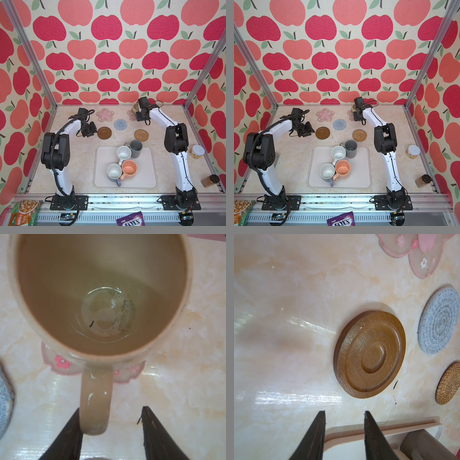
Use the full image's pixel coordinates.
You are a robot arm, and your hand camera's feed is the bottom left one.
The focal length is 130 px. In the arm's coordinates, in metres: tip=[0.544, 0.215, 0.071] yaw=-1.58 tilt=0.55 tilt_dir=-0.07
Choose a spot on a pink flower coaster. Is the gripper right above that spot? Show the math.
Pink flower coaster: pixel (63, 365)
Spot straight below the gripper: (109, 392)
Error right in the image: about -0.053 m
Error up in the image: about 0.030 m
Image right, in the arm's axes = (cos(yaw), sin(yaw)) = (cos(-1.58), sin(-1.58)) = (-0.009, -1.000)
Image up, in the arm's axes = (-sin(yaw), cos(yaw)) = (1.000, -0.009)
Move = error right * image right + error up * image up = -0.053 * (-0.009, -1.000) + 0.030 * (1.000, -0.009) = (0.030, 0.053) m
New position = tip + move = (0.544, 0.215) + (0.030, 0.053) = (0.574, 0.268) m
Distance to move = sqrt(0.030^2 + 0.053^2) = 0.061 m
Lined up (within 0.02 m)? 0.061 >= 0.02, so no
